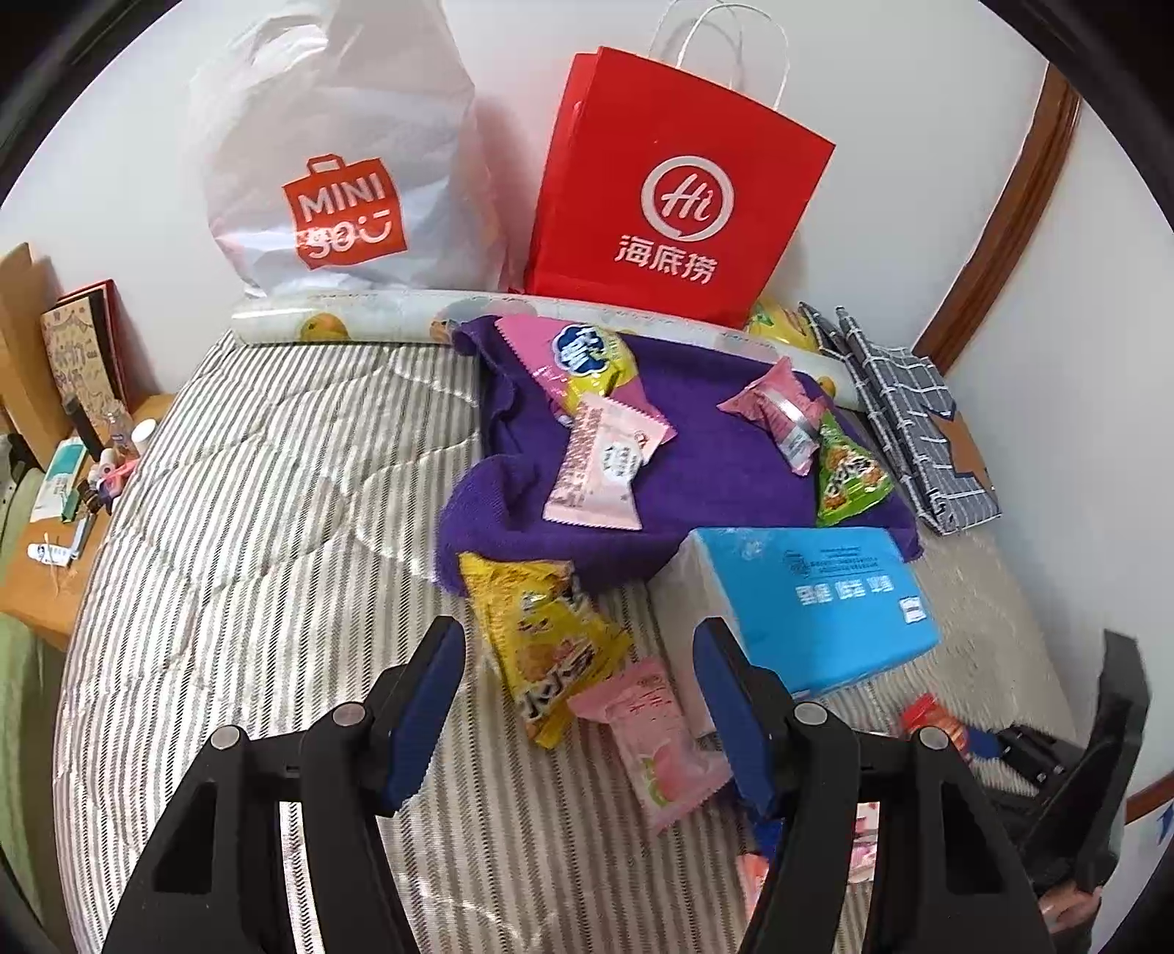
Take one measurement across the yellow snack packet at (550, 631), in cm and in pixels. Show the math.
Actual size: about 4.5 cm
Endpoints: (494, 656), (596, 611)
Size in the image = sqrt((596 - 494)^2 + (656 - 611)^2) = 111 px
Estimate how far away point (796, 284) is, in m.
0.506
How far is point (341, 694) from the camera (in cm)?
16.3
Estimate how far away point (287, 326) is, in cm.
27.6
